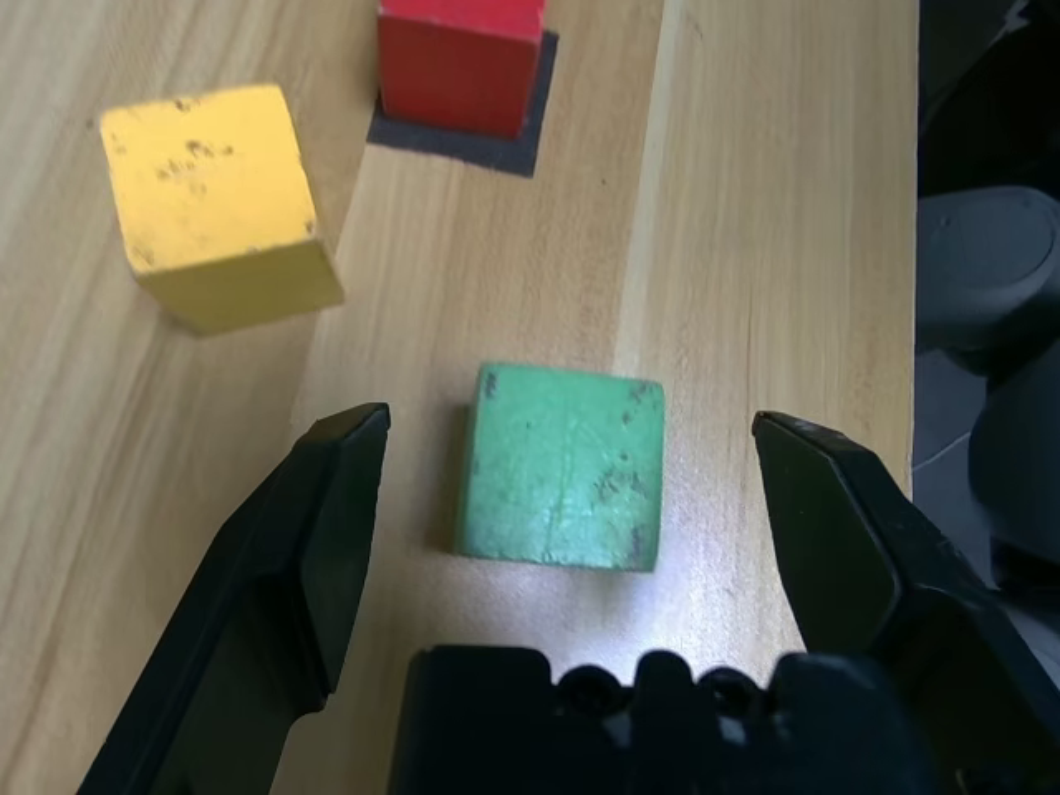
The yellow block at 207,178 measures 3.7 cm across.
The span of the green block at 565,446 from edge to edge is 3.9 cm.
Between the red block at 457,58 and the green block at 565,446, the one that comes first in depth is the green block.
